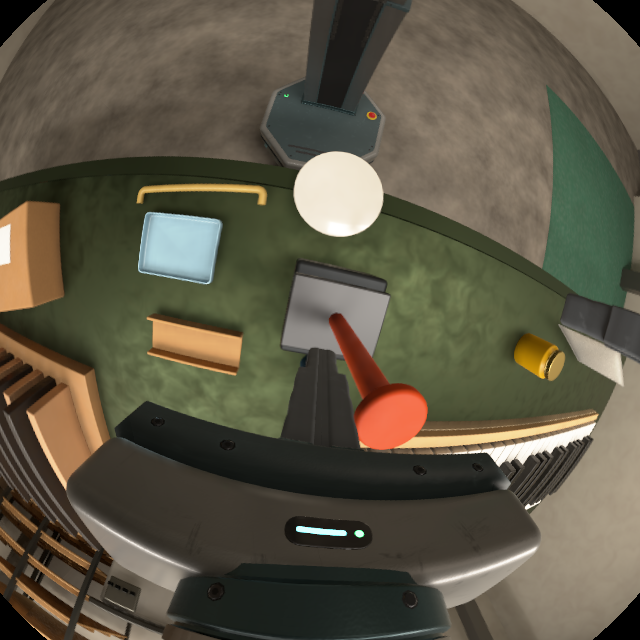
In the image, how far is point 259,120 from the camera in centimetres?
105.9

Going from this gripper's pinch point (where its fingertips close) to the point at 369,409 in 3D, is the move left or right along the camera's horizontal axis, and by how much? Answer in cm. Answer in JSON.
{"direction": "right", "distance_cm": 3.1}

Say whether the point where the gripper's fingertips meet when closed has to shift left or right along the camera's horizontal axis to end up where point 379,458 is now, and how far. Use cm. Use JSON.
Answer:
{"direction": "right", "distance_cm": 1.8}

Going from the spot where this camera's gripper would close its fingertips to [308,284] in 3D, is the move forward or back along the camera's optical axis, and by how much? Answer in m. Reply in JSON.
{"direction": "forward", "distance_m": 0.177}

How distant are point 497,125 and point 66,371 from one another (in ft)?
8.635

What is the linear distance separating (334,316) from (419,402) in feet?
0.786

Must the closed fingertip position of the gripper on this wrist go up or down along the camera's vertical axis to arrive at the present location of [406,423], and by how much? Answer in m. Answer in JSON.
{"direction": "down", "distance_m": 0.038}

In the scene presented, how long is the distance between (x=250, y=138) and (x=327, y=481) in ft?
4.915

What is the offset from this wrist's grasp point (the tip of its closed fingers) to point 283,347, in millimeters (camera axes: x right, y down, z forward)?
(-63, 13, 228)

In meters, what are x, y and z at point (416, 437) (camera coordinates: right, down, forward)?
(0.244, 0.297, 0.563)

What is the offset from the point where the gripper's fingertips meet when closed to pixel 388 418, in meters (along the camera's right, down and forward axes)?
(0.046, 0.031, -0.049)

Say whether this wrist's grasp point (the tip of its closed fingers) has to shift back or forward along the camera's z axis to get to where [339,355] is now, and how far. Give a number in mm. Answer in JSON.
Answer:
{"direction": "forward", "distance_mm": 216}

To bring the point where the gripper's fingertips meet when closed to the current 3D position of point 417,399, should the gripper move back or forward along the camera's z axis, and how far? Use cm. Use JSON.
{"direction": "back", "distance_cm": 5.1}

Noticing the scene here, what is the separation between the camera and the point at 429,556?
34 millimetres

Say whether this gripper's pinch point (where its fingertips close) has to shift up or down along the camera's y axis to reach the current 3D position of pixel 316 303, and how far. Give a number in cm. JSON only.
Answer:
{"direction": "up", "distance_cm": 6.0}

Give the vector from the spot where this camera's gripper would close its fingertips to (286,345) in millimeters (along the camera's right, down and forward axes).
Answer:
(-54, 7, 201)

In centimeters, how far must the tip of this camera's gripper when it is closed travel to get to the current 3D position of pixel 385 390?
6.6

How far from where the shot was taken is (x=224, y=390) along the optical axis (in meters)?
0.556

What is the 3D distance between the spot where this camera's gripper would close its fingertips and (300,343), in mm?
204

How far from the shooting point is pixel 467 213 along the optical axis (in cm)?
130.8
